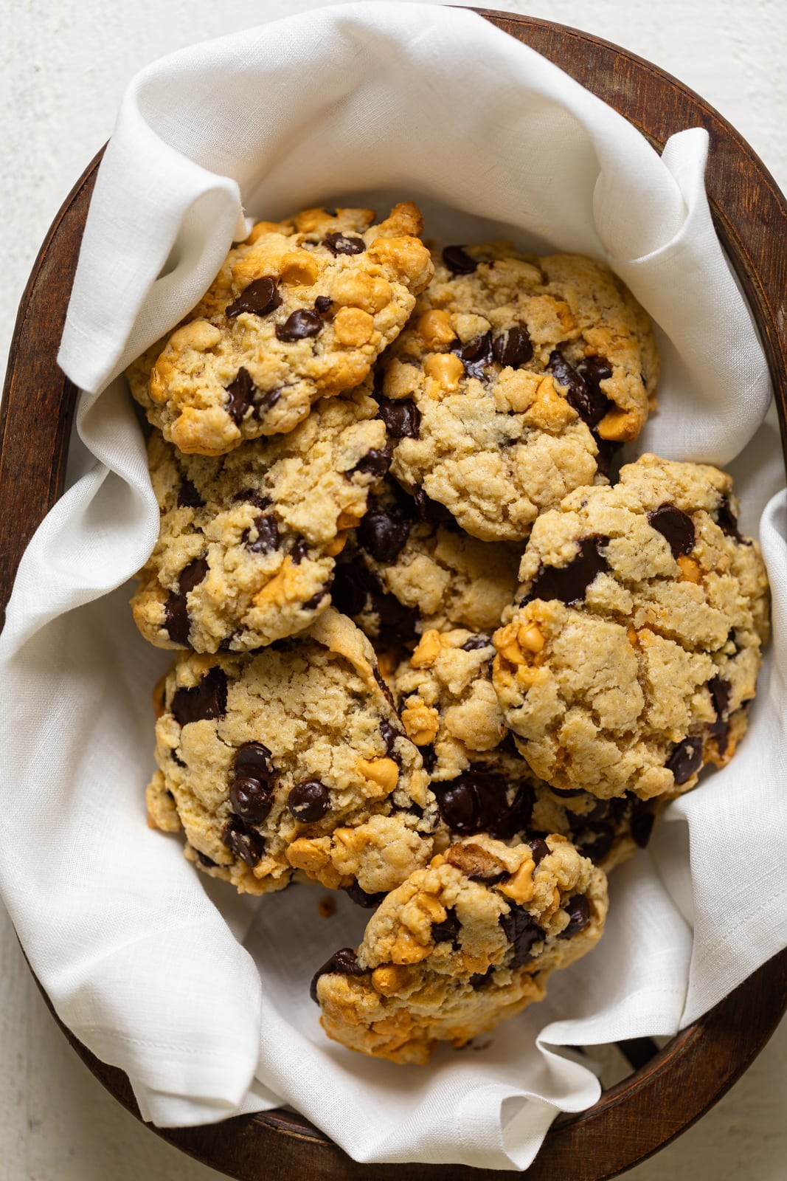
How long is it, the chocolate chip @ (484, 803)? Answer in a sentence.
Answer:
That's around 2.2 cm.
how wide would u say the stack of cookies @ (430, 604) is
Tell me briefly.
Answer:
Roughly 13.2 cm.
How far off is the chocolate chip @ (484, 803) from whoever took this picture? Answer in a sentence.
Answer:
The chocolate chip @ (484, 803) sits about 32.7 cm away.
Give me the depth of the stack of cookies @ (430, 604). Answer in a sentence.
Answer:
Its depth is about 32.7 cm.
